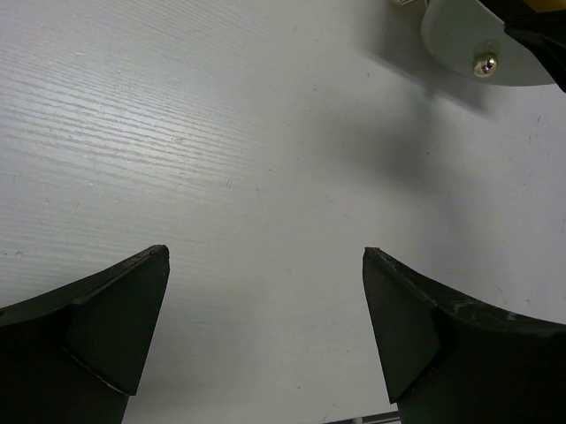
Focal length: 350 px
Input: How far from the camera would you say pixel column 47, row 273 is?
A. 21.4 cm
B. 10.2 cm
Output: A
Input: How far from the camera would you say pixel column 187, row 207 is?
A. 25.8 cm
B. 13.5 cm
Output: A
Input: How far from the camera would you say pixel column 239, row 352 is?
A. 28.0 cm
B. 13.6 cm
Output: A
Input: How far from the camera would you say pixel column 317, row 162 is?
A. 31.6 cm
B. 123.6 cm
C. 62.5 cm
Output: A
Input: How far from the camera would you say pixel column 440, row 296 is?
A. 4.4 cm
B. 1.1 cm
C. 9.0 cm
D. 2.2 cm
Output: C
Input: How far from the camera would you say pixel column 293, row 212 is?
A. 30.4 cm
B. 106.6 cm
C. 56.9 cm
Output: A
